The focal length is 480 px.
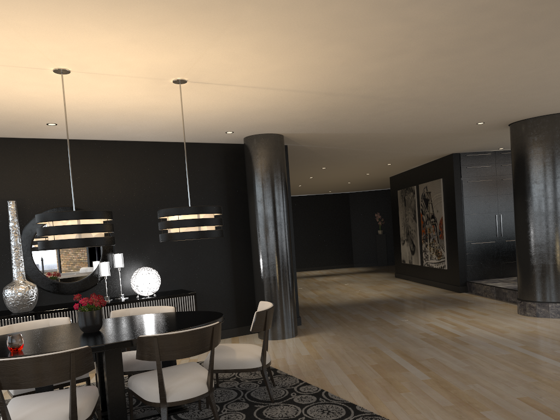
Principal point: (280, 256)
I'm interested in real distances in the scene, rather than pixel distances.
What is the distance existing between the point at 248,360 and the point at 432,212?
298 inches

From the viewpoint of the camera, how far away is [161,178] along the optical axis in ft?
20.8

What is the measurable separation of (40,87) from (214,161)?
2.97m

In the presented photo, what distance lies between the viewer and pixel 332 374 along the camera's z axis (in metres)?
4.72

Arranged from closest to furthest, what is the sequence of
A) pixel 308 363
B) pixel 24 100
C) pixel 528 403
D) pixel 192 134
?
pixel 528 403
pixel 24 100
pixel 308 363
pixel 192 134

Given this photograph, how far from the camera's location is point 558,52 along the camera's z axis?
398 cm

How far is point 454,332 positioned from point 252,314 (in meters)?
2.75

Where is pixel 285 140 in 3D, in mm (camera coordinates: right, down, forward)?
(82, -1655, 6921)

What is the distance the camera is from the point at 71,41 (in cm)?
310

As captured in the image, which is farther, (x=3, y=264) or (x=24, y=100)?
(x=3, y=264)

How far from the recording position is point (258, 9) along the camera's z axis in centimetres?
284

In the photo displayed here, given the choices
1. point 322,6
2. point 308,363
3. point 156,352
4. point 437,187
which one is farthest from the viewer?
point 437,187

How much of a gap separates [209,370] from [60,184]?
3566 mm

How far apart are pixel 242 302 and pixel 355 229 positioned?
37.0ft

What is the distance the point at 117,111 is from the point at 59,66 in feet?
4.19

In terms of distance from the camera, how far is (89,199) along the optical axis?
5.94 metres

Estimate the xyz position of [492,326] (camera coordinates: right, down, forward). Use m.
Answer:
(2.80, 0.92, 6.36)

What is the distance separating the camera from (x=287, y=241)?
6.50 metres

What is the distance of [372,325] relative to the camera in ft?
22.9

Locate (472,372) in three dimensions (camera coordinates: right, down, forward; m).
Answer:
(1.79, 1.08, 4.48)

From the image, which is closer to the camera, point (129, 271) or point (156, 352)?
point (156, 352)

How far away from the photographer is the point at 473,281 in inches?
367

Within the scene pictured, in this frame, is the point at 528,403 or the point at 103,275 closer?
the point at 528,403
